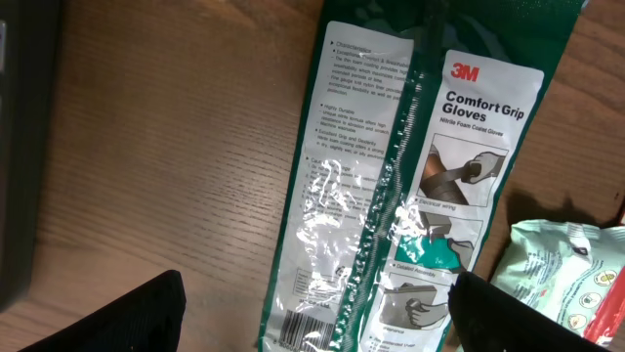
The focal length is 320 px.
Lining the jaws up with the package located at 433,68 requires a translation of 6.7 centimetres to the right and 4.8 centimetres up.
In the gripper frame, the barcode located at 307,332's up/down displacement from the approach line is 13.0 centimetres down.
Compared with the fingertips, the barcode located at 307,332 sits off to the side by 0.5 centimetres to the left.
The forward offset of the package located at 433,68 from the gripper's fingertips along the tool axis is 11.5 centimetres.
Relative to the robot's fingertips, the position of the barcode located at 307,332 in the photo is lower.
